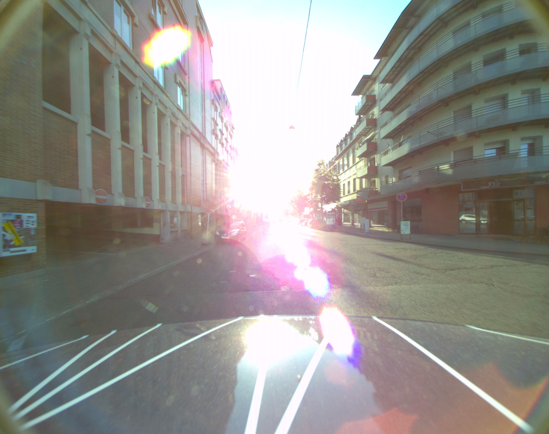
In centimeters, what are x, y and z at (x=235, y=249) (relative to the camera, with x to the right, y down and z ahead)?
(-236, 175, 1130)

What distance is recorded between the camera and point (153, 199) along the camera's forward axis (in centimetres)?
1049

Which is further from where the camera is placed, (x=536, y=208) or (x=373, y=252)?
(x=536, y=208)

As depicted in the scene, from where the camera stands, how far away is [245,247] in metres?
11.6

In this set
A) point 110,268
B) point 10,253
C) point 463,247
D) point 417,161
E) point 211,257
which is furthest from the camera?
point 417,161

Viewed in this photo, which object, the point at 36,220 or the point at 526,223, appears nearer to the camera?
the point at 36,220

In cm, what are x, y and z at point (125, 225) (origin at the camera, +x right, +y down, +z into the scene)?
(-942, 40, 1207)

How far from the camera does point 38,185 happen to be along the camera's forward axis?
5281 mm

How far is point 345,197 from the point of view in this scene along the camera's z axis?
1348 inches

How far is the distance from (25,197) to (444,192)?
21182 millimetres

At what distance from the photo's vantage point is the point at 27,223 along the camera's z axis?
4.88 meters

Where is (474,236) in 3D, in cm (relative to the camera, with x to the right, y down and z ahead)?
(1348, 120, 1306)

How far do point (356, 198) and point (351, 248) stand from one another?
69.5 feet

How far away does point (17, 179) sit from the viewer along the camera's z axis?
16.1 feet

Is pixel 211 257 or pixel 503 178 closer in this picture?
pixel 211 257

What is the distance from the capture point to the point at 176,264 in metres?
7.67

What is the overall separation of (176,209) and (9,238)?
28.4 feet

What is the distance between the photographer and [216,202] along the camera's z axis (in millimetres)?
21012

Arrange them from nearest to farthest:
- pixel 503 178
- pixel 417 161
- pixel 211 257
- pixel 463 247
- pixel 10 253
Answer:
1. pixel 10 253
2. pixel 211 257
3. pixel 463 247
4. pixel 503 178
5. pixel 417 161

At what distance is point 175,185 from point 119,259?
6398 mm

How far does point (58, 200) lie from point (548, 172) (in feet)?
71.6

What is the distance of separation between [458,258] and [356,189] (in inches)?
887

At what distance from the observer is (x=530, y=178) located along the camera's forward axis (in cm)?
1084
